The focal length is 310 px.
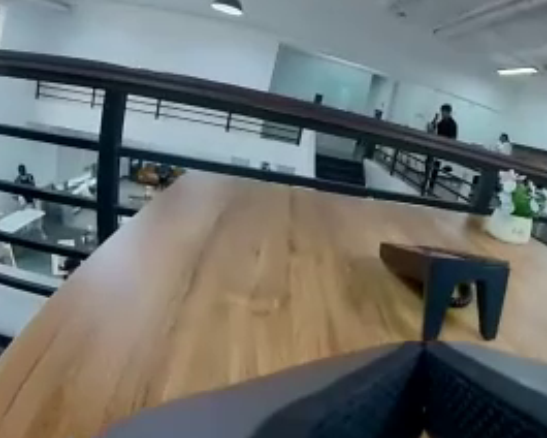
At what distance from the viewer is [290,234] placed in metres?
0.583

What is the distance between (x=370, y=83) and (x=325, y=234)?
17.224 feet

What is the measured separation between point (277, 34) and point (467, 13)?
2948 mm

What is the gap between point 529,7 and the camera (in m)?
2.290

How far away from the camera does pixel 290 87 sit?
203.41 inches

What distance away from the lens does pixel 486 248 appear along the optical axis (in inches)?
23.90

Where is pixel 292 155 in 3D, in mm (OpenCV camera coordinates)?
(235, -876, 4434)

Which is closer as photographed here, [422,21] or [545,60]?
[545,60]

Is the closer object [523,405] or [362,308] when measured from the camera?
[523,405]

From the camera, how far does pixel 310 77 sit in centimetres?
509.3

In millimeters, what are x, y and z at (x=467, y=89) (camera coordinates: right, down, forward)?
(3130, -2214, 4251)

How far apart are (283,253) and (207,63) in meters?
5.091

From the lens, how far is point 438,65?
14.553 feet

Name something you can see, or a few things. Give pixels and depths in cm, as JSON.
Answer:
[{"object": "telephone", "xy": [448, 273], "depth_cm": 30.9}]

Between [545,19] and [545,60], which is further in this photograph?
[545,60]

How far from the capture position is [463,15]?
3.381 metres

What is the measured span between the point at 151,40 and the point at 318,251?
542.4 centimetres

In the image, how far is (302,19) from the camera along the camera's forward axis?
4.433 meters
